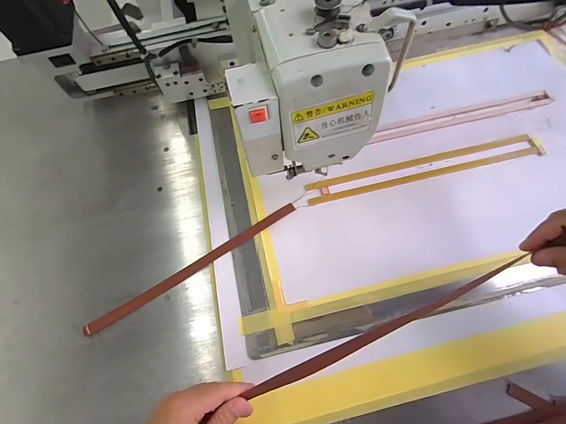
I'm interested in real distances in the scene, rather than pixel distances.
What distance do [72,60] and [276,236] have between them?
1.489ft

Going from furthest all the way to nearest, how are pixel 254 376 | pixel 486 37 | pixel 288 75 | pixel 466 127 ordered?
pixel 486 37 → pixel 466 127 → pixel 254 376 → pixel 288 75

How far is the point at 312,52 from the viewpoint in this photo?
0.929 feet

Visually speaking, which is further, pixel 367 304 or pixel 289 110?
pixel 367 304

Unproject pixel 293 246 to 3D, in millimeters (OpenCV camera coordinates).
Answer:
(17, 54, 481)

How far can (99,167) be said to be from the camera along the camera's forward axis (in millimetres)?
595

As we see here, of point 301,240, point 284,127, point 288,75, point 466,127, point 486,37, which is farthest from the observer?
point 486,37

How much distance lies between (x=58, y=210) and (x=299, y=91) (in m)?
0.483

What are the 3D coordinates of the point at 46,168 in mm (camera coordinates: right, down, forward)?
(-429, -79, 559)

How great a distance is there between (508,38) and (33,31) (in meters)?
0.847

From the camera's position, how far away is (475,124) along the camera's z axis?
21.63 inches

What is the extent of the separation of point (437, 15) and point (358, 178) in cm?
34.3

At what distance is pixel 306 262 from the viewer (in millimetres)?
477

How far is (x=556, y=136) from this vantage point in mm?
524

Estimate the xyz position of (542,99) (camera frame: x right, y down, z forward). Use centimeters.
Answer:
(47.3, -20.5, 55.9)

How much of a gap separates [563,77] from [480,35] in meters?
0.174

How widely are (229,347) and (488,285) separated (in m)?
0.377

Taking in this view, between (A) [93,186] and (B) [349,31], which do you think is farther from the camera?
(A) [93,186]

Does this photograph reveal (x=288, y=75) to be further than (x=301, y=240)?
No

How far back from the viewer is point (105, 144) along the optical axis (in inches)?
24.29

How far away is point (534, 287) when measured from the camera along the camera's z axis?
16.97 inches

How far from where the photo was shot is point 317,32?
0.287 metres

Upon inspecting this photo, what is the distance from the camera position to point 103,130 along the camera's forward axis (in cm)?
62.7
